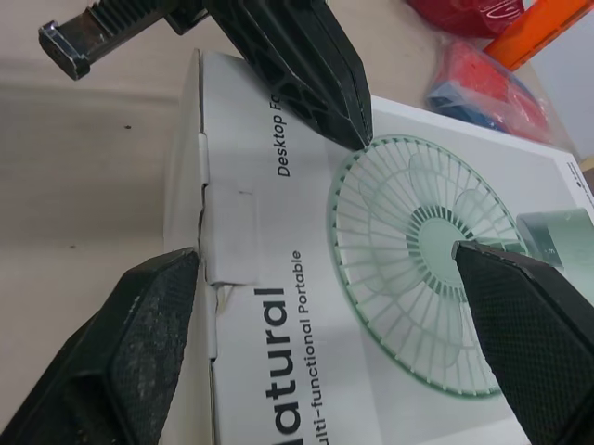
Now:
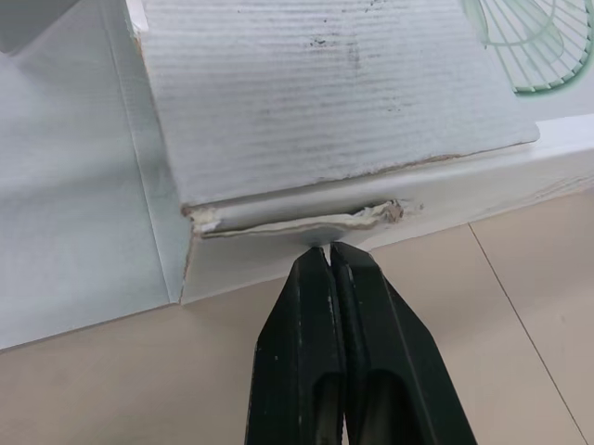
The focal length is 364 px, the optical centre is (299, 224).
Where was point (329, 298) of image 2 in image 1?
on the gripper
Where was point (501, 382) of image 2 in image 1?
out of view
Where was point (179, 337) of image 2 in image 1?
out of view
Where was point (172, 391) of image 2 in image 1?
out of view
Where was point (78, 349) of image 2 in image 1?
out of view
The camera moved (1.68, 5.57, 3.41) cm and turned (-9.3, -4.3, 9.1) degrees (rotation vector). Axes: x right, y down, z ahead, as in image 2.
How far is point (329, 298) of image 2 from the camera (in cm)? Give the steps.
Match in image 1: it moves with the camera, so can't triangulate
Depth by eye ≈ 7.1 cm
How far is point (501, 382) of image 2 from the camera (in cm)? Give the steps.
Match in image 1: out of view, so can't triangulate
Depth by eye ≈ 17.1 cm
